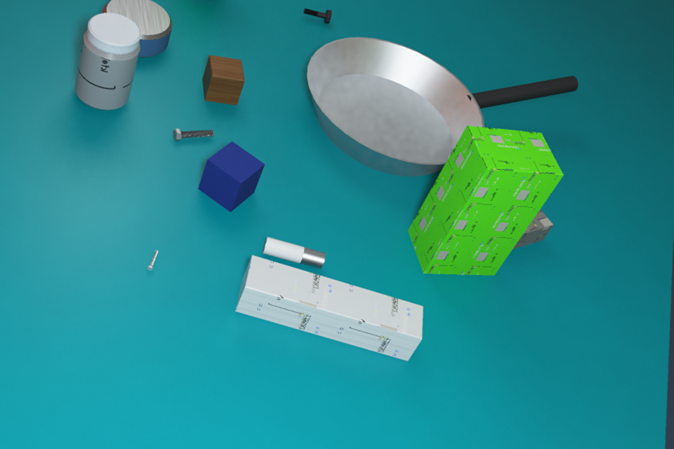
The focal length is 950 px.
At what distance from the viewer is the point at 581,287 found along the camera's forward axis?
113.6 centimetres

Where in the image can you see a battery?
(293,252)

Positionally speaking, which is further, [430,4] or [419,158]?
[430,4]

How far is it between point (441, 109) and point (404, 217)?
22.6cm

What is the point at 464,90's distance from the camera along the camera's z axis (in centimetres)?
126.3

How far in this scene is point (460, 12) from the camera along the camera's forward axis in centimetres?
148.8

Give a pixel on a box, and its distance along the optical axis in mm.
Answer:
[483,200], 987 mm

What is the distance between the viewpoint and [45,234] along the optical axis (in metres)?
0.927

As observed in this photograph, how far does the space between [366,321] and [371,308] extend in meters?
0.019

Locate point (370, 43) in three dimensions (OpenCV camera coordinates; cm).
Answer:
(4.5, -24.4, 127.1)

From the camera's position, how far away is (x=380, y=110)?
1238mm

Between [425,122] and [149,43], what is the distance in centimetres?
36.9

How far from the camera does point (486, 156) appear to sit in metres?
0.961

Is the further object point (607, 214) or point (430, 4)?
point (430, 4)

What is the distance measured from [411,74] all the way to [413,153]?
146 mm

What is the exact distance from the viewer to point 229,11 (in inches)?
50.62

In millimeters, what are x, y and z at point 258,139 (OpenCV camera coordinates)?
(-93, -101, 1126)

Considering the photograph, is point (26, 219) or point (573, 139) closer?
point (26, 219)

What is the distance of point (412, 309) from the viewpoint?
0.964m
